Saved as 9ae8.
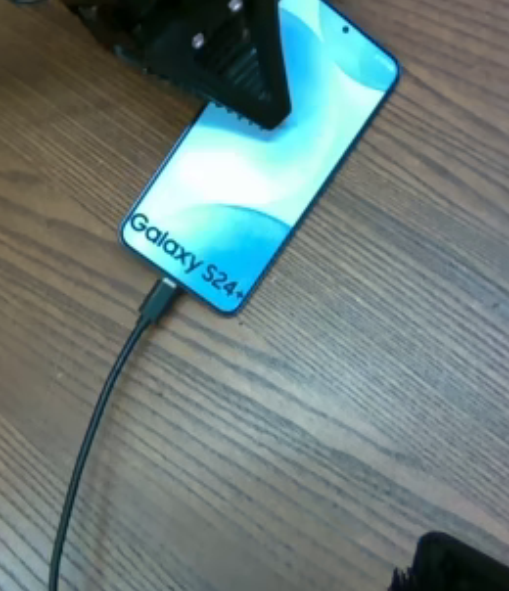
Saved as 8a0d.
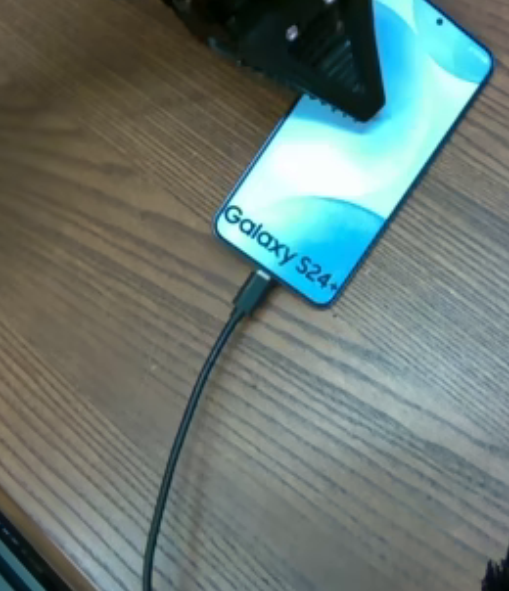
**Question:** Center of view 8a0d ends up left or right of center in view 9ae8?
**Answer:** left

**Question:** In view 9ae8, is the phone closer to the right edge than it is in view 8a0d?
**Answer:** no

